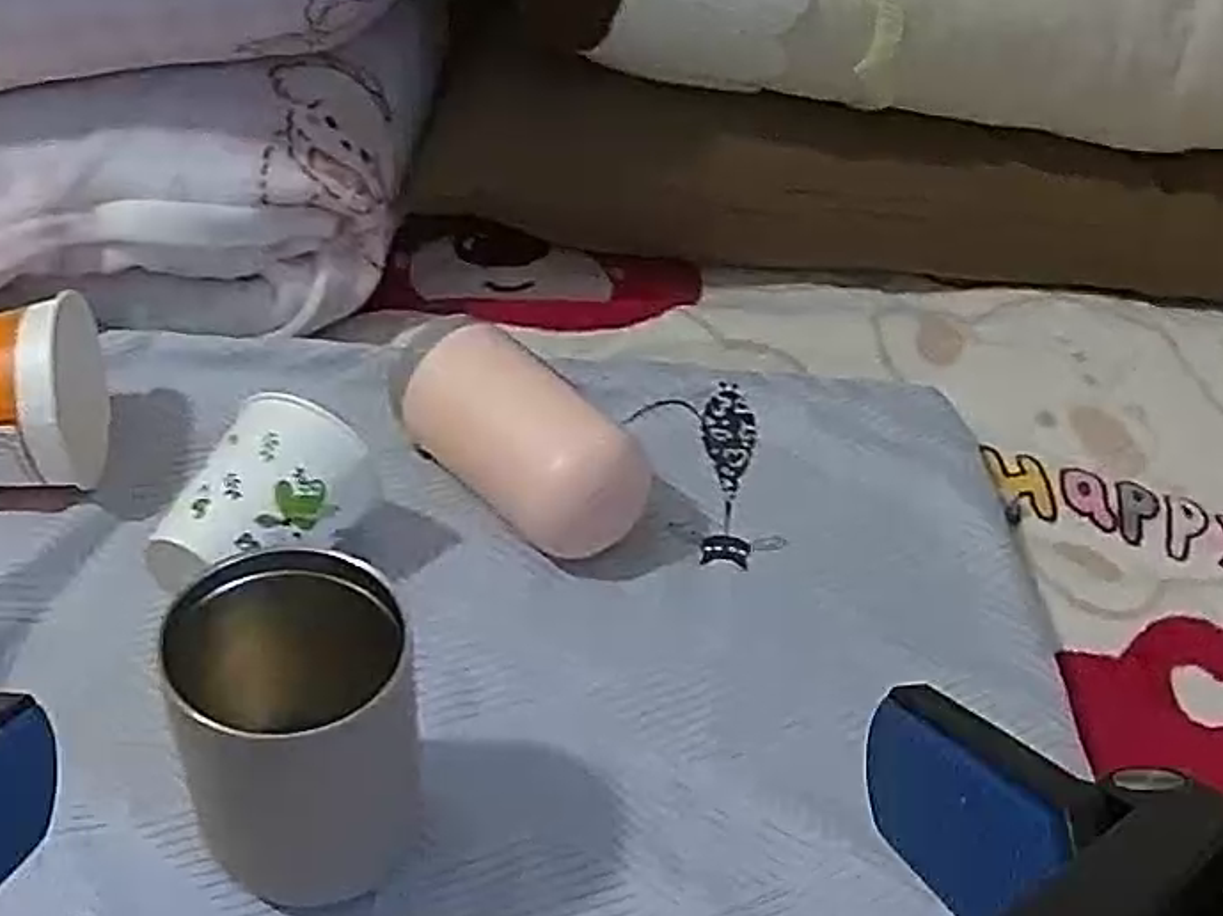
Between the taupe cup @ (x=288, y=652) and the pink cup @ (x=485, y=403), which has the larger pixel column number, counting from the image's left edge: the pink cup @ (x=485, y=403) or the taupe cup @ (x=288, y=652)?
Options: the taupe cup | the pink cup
the pink cup
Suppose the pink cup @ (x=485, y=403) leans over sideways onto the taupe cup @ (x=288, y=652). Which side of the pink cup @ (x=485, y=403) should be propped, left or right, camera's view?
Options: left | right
left
